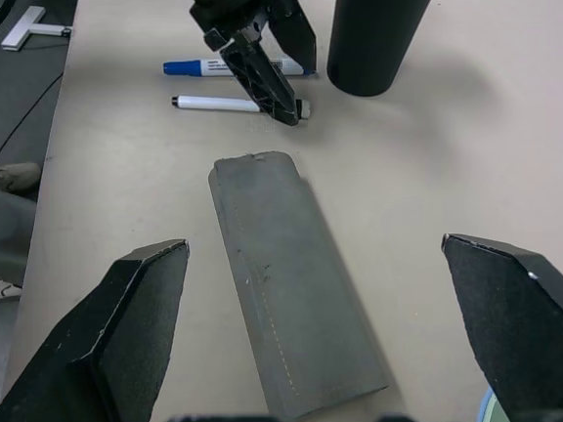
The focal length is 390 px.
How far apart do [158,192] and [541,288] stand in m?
0.234

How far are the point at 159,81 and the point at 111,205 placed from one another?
130 mm

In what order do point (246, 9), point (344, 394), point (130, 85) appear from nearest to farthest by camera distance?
point (344, 394)
point (246, 9)
point (130, 85)

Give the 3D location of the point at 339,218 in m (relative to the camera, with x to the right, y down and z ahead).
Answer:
(0.040, 0.005, 0.268)

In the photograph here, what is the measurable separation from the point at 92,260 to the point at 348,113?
0.222 meters

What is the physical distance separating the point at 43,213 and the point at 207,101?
0.146 m

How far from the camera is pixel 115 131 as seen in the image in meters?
0.290

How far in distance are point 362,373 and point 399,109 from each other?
222 mm

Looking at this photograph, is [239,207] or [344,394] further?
[239,207]

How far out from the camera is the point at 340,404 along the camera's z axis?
7.90 inches

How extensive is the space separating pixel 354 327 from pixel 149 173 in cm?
17.3

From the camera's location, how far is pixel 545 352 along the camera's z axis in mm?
68

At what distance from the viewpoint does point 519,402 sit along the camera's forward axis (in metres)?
0.074

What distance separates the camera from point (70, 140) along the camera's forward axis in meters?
0.277

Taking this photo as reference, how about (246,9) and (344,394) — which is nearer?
(344,394)

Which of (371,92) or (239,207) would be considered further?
(371,92)

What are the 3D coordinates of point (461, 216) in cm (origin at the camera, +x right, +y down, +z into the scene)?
(12.7, 0.4, 27.4)

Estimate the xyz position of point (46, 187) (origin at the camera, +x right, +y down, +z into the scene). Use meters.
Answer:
(-0.158, -0.016, 0.251)

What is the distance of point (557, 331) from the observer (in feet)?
0.214

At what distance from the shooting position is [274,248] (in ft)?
0.741

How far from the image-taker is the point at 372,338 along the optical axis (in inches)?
8.85

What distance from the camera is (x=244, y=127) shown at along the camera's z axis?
302 millimetres

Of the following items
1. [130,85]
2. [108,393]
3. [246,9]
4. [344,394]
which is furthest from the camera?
[130,85]
